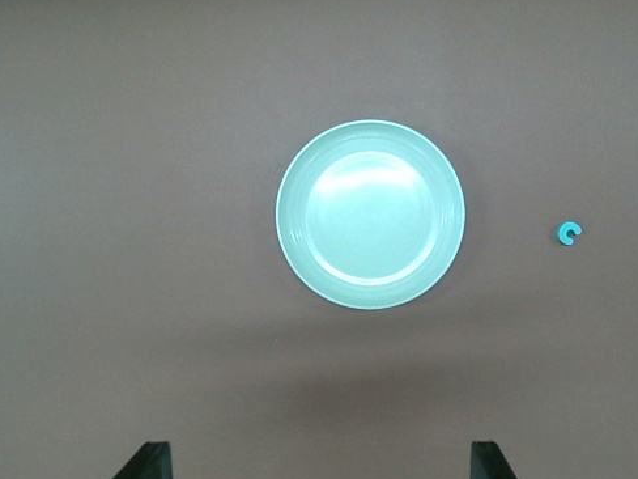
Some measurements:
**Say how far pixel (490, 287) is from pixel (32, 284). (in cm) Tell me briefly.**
The segment joining pixel (490, 287) and pixel (32, 284) has a length of 51.6 centimeters.

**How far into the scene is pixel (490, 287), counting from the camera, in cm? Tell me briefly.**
From where the picture was taken, pixel (490, 287) is about 54.6 centimeters away.

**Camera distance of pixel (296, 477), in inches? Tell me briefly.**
The estimated depth of pixel (296, 477) from the camera is 22.7 inches.

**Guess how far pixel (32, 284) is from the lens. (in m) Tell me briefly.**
Relative to the camera, pixel (32, 284) sits at a depth of 0.592 meters.

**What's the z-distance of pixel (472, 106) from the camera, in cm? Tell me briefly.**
From where the picture was taken, pixel (472, 106) is about 54.0 centimeters away.

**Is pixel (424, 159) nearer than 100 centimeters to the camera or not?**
Yep.

